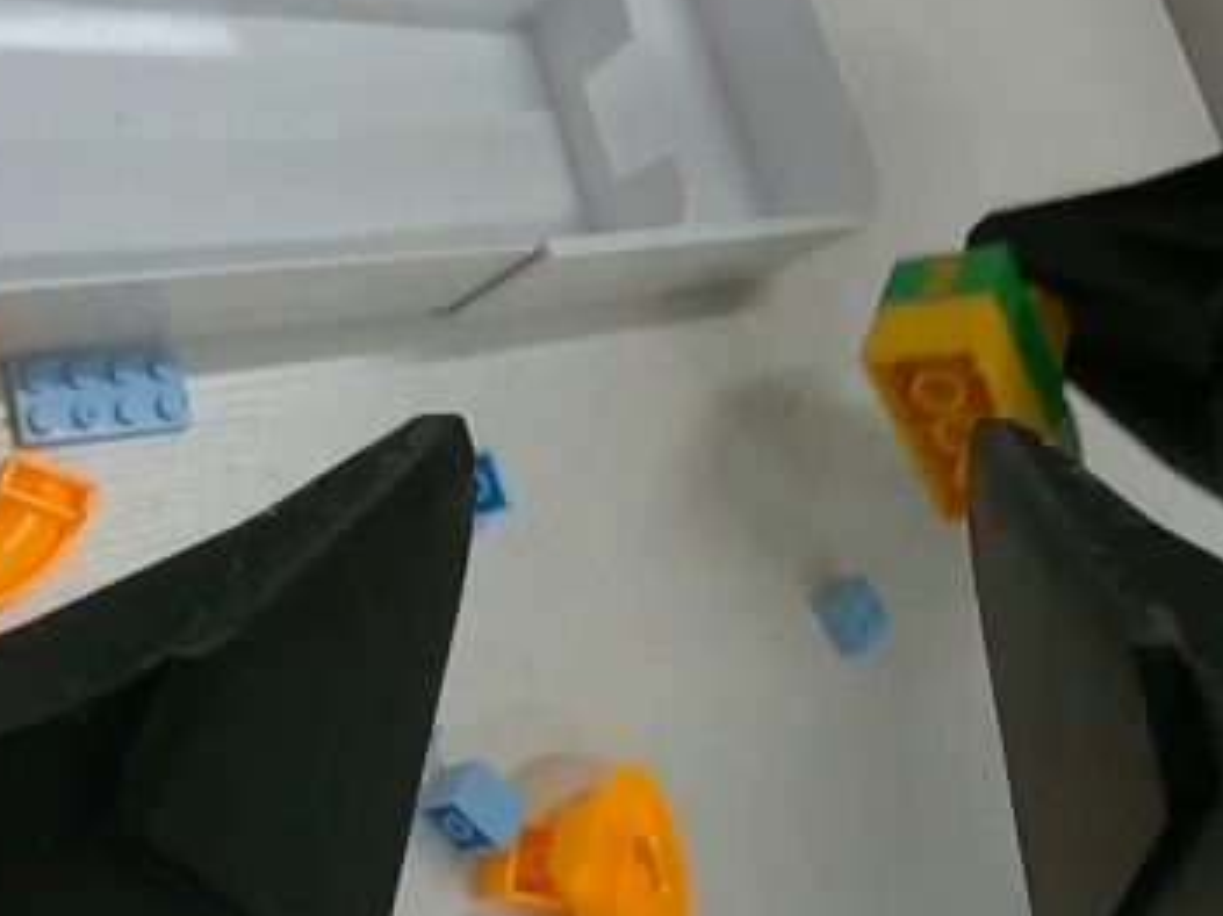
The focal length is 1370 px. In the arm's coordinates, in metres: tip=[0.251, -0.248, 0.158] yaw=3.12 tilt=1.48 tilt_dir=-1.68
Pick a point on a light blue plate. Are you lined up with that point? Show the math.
Light blue plate: pixel (99, 388)
Spot straight below the gripper: (170, 723)
Error right in the picture ≈ -0.029 m
Error up in the picture ≈ 0.057 m
Picture right, in the arm's axes = (cos(yaw), sin(yaw)) = (cos(3.12), sin(3.12)) = (-1.000, 0.022)
Picture up, in the arm's axes = (-sin(yaw), cos(yaw)) = (-0.022, -1.000)
Move = error right × picture right + error up × picture up = -0.029 × (-1.000, 0.022) + 0.057 × (-0.022, -1.000) = (0.028, -0.058) m
Goal = tip + move = (0.251, -0.248) + (0.028, -0.058) = (0.279, -0.306) m
Distance to move = √(0.028² + (-0.058)²) = 0.064 m
Lined up (within 0.02 m)? 0.064 ≥ 0.02, so no
